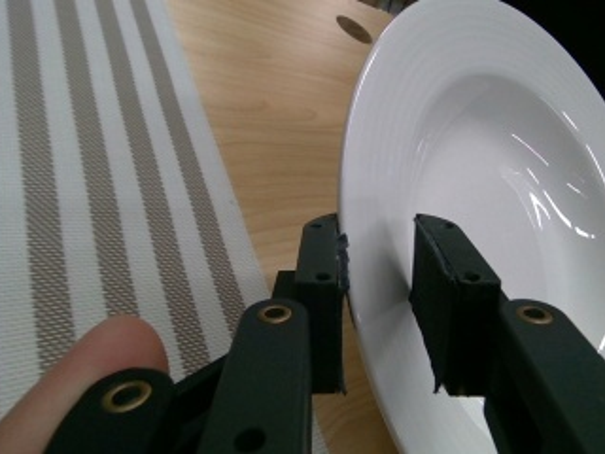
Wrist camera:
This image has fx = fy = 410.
### For the surface at 390,358 and the surface at 216,273, whose distance to the camera is larger?
the surface at 216,273

### Say the depth of the surface at 114,246. Report lengths in mm.
about 184mm

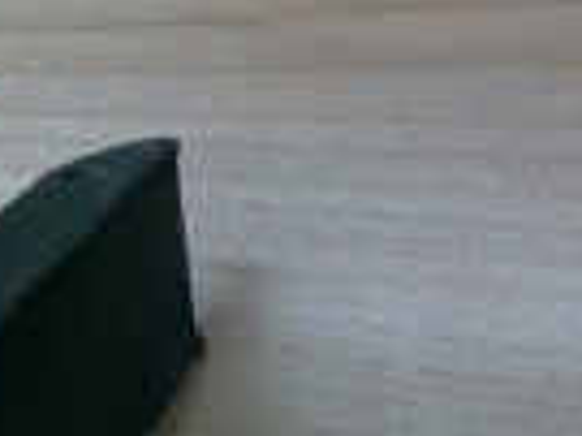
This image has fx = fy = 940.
### For the surface at 282,157 and the surface at 97,205, whose distance to the camera is larger?
the surface at 282,157

### Say the depth of the surface at 493,300. Report lengths in mm.
about 103mm

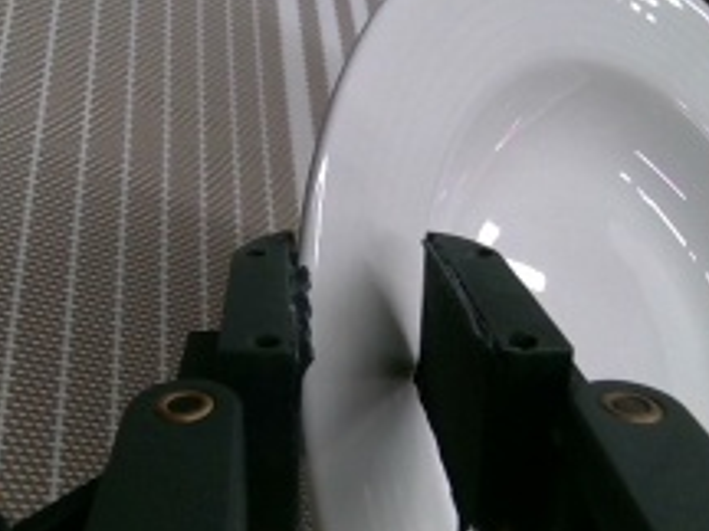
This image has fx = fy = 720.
### For the surface at 44,126 and the surface at 681,486, whose distance to the camera is larger?
the surface at 44,126

### Say the depth of the surface at 681,231. Report lengths in mm.
about 202mm

